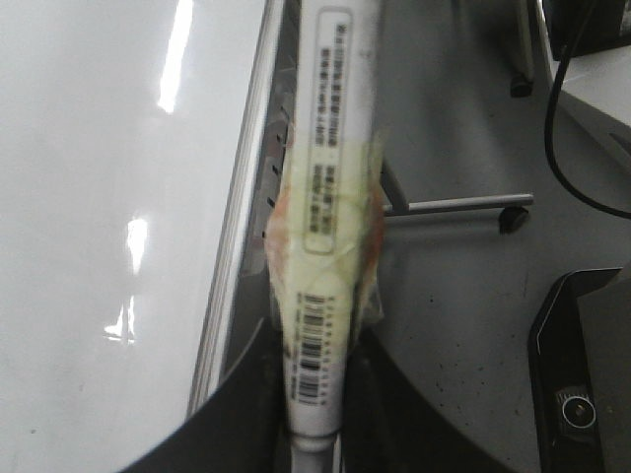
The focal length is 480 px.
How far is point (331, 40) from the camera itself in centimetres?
8.5

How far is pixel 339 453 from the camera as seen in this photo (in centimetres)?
10.7

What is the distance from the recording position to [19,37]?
1.116 feet

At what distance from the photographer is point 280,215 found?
0.103 meters

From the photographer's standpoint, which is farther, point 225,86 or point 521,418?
point 521,418

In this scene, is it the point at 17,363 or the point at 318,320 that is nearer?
the point at 318,320

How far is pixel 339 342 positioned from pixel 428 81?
1.452 m

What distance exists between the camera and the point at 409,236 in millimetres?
1258

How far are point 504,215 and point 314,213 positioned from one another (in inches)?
46.77

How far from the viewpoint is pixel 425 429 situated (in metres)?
0.073

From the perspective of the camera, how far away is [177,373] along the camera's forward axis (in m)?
0.322

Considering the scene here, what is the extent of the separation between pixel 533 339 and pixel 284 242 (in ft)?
3.580

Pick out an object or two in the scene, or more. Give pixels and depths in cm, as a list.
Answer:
- white marker (330, 148): 8.9 cm
- whiteboard (100, 247): 32.4 cm

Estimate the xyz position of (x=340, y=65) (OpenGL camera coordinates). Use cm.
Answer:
(0.4, 2.7, -8.6)

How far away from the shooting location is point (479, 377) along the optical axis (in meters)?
1.073

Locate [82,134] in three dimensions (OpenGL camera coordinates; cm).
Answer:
(-16.3, 5.7, -34.1)

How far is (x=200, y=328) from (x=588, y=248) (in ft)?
3.431

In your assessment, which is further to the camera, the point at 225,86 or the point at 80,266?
the point at 225,86
